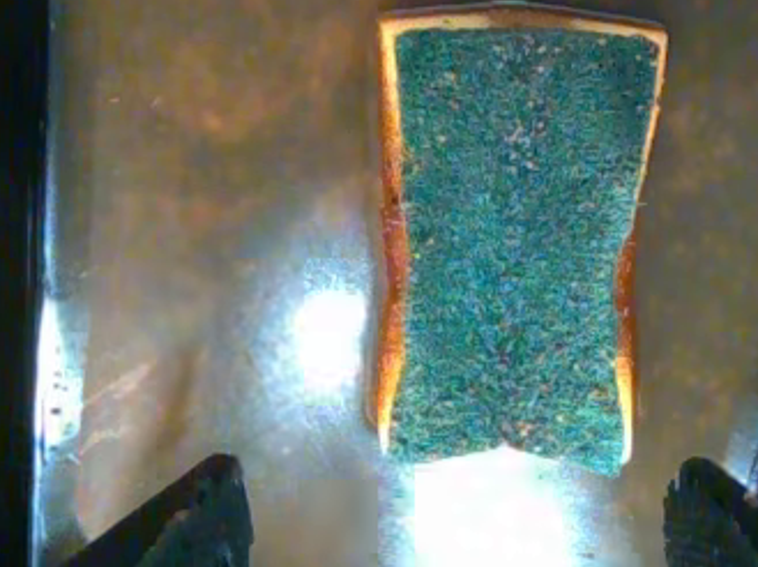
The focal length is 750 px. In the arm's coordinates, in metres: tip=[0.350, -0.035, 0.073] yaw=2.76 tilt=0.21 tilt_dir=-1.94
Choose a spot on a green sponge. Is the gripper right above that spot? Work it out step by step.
Green sponge: pixel (521, 243)
Spot straight below the gripper: (453, 333)
Error right in the picture ≈ 0.013 m
Error up in the picture ≈ 0.019 m
Picture right, in the arm's axes = (cos(yaw), sin(yaw)) = (cos(2.76), sin(2.76)) = (-0.928, 0.372)
Picture up, in the arm's axes = (-sin(yaw), cos(yaw)) = (-0.372, -0.928)
Move = error right × picture right + error up × picture up = 0.013 × (-0.928, 0.372) + 0.019 × (-0.372, -0.928) = (-0.019, -0.013) m
New position = tip + move = (0.350, -0.035) + (-0.019, -0.013) = (0.331, -0.048) m
Length of the move = √((-0.019)² + (-0.013)²) = 0.023 m
Lined up (within 0.02 m)? 0.023 ≥ 0.02, so no
